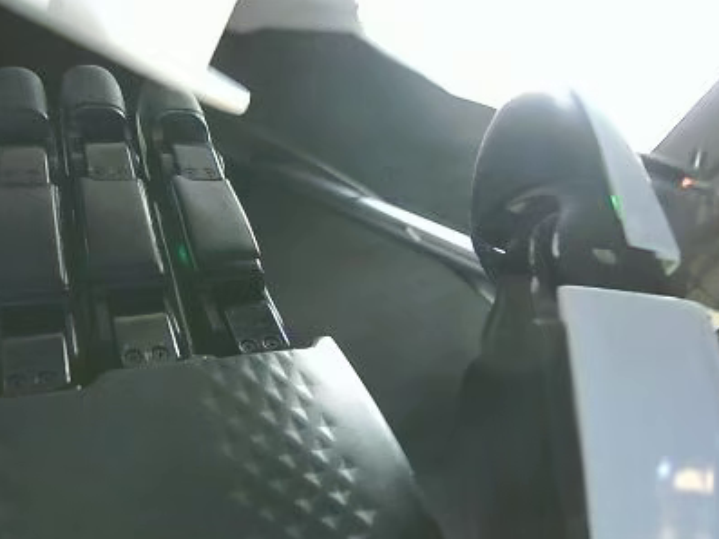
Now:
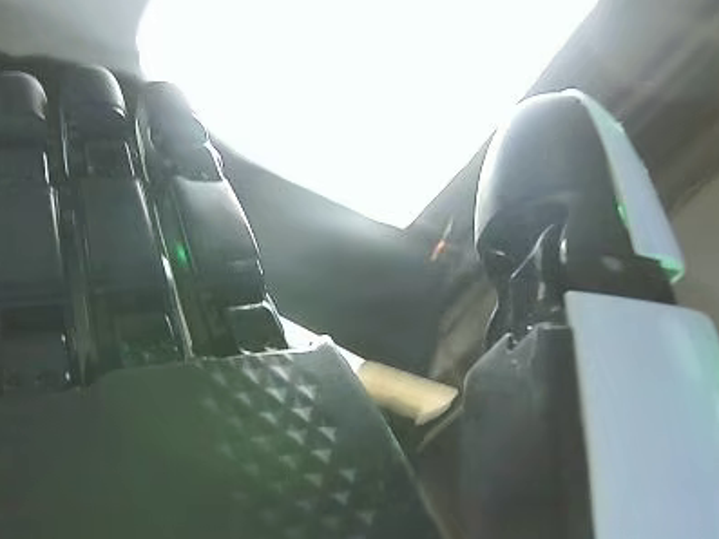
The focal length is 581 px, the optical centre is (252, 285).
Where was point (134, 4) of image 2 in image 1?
out of view
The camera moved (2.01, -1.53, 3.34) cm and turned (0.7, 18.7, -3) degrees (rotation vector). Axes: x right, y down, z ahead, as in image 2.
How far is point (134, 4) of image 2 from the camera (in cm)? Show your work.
Match in image 1: out of view, so can't triangulate
Depth by eye ≈ 57.8 cm
